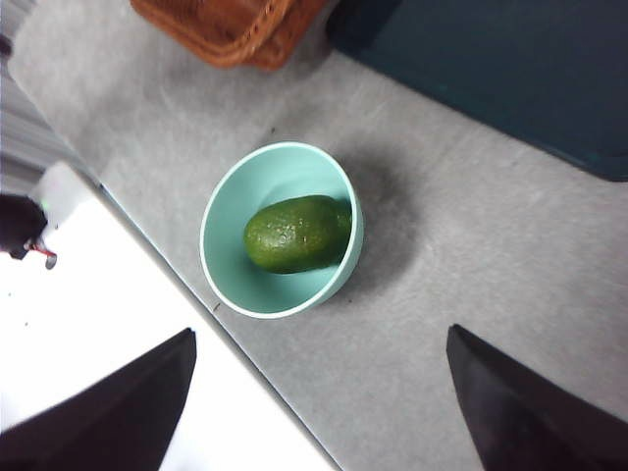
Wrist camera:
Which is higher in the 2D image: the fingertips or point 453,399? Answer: The fingertips.
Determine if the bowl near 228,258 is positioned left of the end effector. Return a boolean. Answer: True
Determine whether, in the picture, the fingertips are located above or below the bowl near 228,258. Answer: Below.
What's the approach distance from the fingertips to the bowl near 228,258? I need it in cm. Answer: Around 18.5 cm.
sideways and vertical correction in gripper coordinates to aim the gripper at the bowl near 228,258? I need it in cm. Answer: Left: 6.8 cm, down: 5.9 cm.
